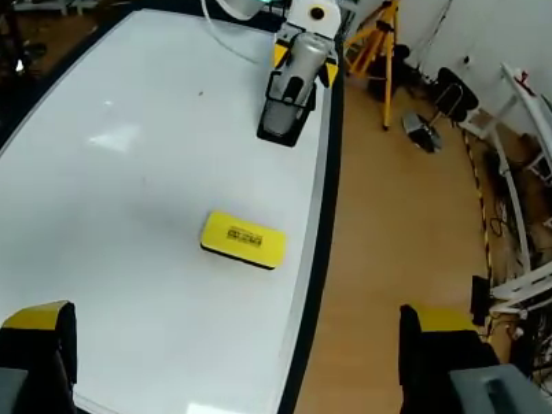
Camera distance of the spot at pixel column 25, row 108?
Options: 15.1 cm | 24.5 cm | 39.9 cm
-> 39.9 cm
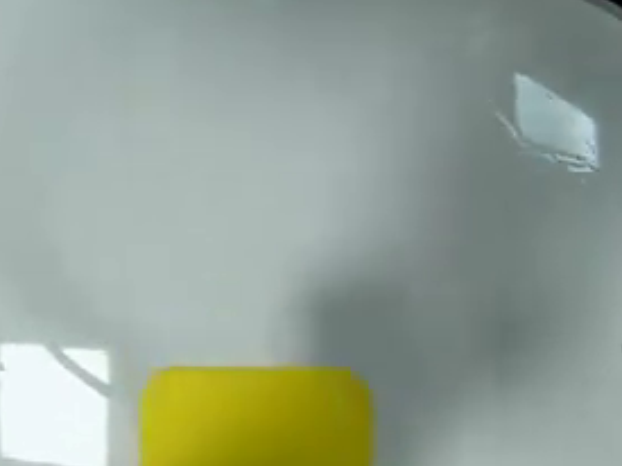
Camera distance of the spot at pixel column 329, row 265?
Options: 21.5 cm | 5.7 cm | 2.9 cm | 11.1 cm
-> 21.5 cm
